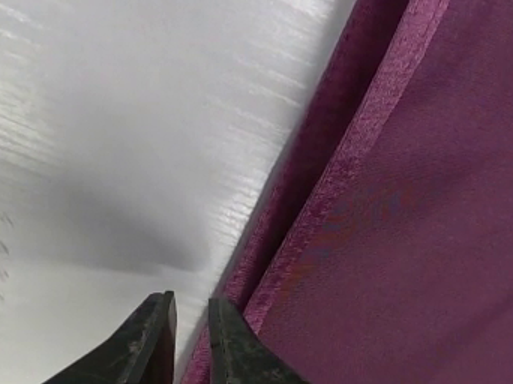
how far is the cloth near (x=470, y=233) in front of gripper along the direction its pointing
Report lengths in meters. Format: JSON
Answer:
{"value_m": 0.026}
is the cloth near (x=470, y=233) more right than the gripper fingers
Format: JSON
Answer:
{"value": true}
